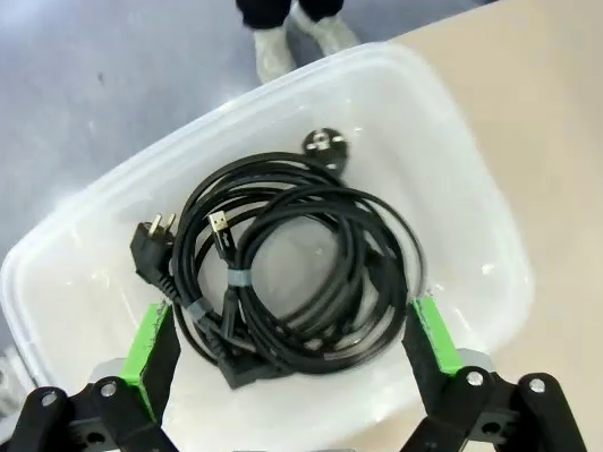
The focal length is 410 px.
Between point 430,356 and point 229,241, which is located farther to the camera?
point 229,241

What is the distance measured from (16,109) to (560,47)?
1.664 m

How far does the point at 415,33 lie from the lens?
35.5 cm

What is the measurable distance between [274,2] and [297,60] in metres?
0.366

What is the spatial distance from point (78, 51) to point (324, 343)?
1463 millimetres

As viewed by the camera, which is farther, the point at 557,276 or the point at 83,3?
the point at 83,3

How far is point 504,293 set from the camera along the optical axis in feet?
0.808

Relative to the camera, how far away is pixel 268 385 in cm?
34.1

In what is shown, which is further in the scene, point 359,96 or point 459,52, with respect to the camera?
point 459,52

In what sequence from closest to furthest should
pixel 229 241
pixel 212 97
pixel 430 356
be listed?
pixel 430 356
pixel 229 241
pixel 212 97

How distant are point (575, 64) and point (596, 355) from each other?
315mm

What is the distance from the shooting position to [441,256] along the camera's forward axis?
0.332 m

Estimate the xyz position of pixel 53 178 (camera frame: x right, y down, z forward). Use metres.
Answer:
(-0.866, -0.172, 1.253)

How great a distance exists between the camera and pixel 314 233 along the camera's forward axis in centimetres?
33.6

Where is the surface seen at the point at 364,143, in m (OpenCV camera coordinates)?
(0.052, -0.068, 0.332)

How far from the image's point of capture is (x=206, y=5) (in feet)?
4.119

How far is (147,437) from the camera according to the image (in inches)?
3.07

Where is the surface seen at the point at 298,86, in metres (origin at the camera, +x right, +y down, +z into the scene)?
(-0.002, -0.088, 0.248)

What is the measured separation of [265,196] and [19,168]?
54.89 inches

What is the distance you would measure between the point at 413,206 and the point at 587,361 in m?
0.268

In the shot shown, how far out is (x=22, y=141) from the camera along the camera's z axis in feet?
4.133

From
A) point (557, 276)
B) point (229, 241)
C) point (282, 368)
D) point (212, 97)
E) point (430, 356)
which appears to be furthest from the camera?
point (212, 97)

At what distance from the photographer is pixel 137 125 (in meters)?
1.248
